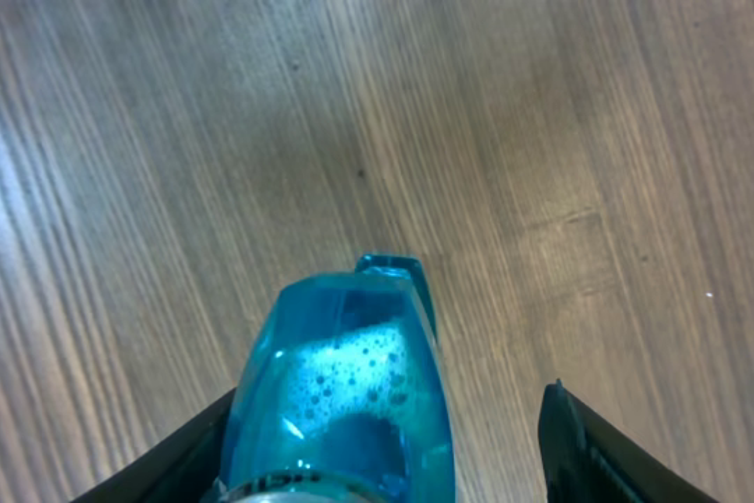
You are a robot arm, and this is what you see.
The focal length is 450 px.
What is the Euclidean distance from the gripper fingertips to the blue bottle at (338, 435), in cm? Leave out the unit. 2.4
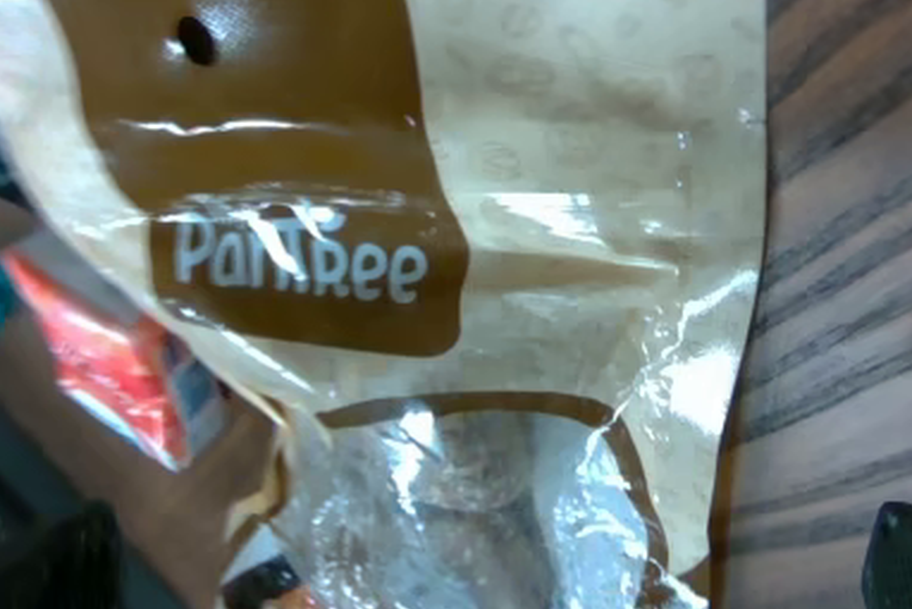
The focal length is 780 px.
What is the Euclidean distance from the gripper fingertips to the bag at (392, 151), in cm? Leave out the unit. 5.6
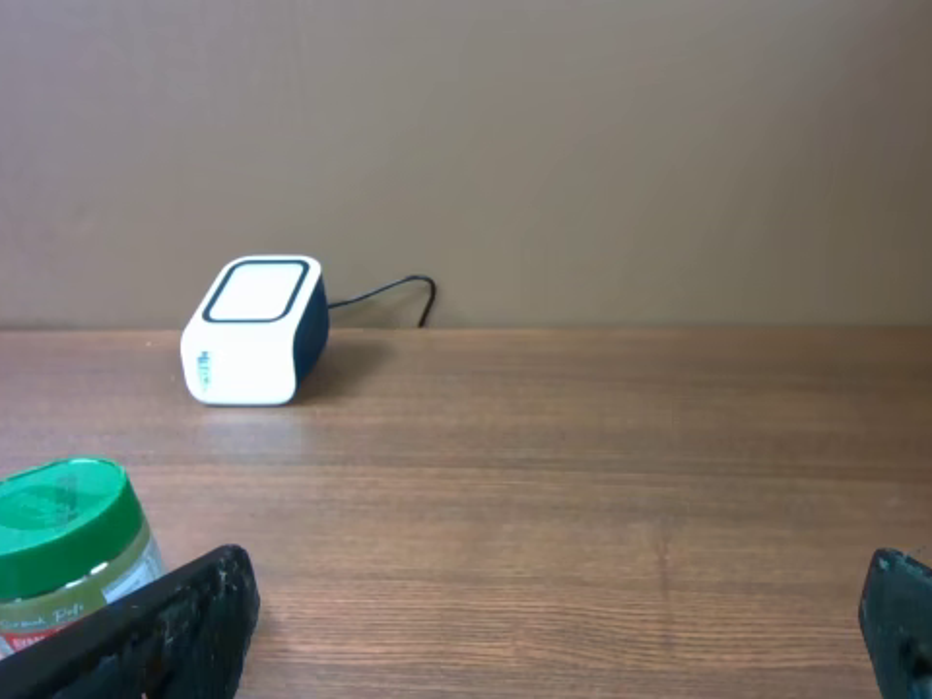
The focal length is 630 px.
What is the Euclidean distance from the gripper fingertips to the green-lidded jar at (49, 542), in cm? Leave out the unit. 26.0
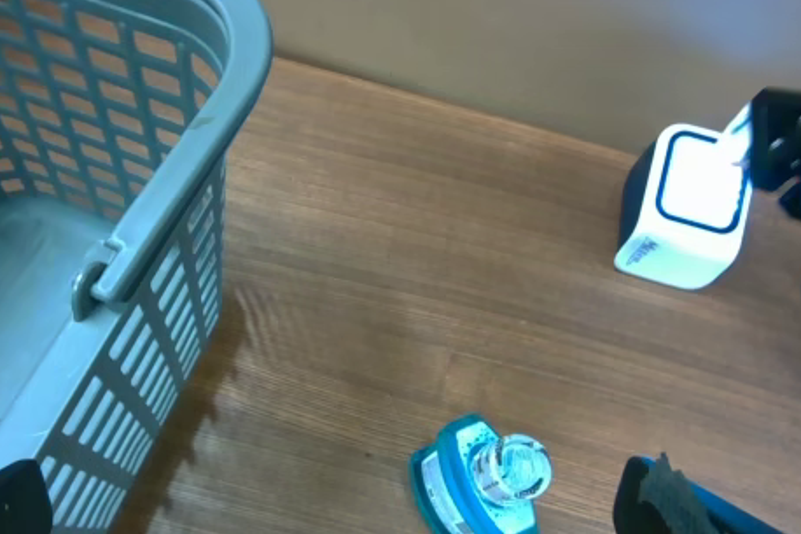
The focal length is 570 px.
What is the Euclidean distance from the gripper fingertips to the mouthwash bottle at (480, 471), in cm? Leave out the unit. 22.7
